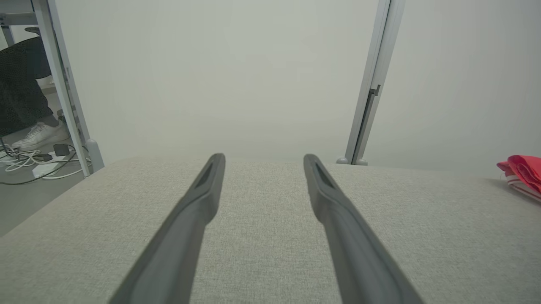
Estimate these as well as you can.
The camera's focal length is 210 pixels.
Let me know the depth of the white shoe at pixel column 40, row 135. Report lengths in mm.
about 1249 millimetres
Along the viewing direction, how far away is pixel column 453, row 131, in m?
about 0.704 metres
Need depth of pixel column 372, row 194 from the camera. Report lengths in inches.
about 13.7 inches
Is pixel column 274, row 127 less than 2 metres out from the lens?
yes
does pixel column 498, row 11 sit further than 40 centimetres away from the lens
yes
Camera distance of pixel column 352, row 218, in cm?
about 6.9 centimetres
